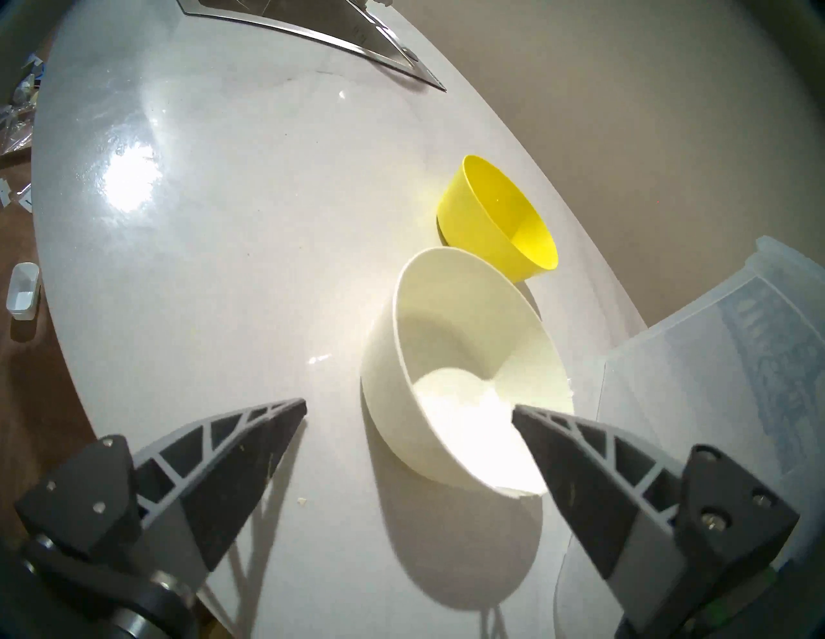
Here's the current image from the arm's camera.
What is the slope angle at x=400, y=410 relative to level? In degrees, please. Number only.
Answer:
76
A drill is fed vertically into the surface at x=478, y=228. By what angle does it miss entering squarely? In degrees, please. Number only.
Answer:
76
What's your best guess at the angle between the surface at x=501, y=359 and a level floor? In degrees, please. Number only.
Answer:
72
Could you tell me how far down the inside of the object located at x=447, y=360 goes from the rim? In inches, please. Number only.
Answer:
1.7
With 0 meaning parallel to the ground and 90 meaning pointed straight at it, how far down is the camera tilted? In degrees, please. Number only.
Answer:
41
